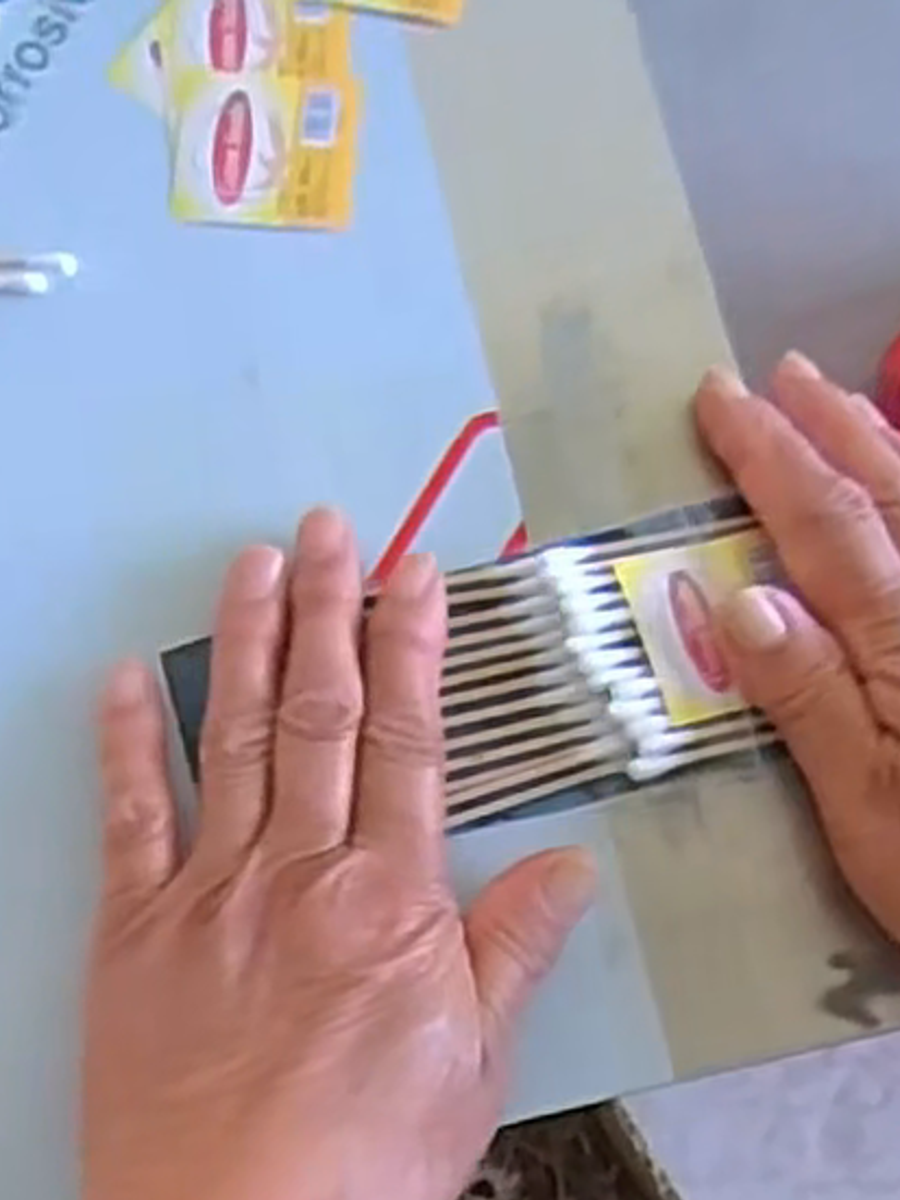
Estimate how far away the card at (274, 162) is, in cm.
38.1
